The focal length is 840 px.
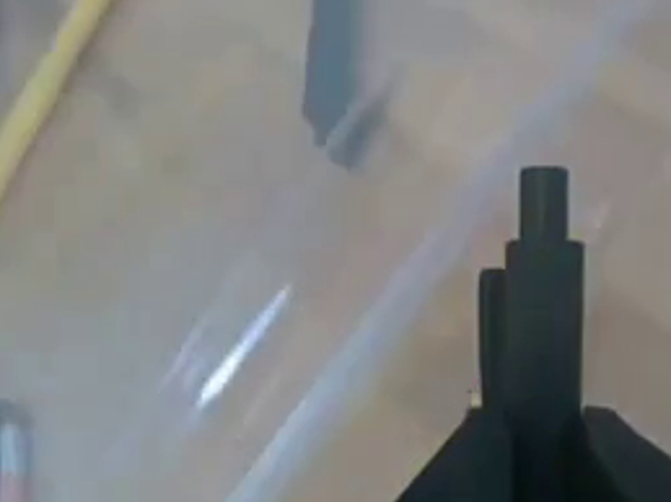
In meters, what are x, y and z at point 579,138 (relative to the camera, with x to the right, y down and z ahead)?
(0.056, -0.026, 0.188)

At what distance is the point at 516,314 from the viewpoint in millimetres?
101

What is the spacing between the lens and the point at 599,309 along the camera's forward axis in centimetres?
16.9

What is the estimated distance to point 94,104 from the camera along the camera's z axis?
12.93 inches

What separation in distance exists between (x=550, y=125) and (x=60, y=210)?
0.632ft

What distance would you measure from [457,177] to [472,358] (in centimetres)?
4.7

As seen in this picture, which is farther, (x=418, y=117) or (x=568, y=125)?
(x=418, y=117)

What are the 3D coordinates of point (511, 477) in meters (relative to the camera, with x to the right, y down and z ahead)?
(0.018, 0.023, 0.084)

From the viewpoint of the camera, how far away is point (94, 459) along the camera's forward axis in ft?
0.859

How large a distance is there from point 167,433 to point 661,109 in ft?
0.521

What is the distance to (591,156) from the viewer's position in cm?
18.4

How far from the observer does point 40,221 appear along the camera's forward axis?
1.070ft

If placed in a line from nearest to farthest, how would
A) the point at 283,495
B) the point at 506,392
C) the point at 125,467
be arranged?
the point at 506,392, the point at 283,495, the point at 125,467

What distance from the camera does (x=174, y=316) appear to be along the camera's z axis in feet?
0.849

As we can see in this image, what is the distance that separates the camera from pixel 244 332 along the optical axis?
0.237 meters

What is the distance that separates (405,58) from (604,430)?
158mm

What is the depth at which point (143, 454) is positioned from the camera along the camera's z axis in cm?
24.8

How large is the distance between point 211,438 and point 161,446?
20mm

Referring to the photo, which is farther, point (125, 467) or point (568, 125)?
point (125, 467)

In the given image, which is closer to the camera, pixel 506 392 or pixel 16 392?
pixel 506 392

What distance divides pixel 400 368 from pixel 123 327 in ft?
0.361

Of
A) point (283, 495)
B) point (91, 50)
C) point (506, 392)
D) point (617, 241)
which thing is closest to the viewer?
point (506, 392)

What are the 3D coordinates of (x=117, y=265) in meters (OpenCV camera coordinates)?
(-0.069, 0.005, 0.286)
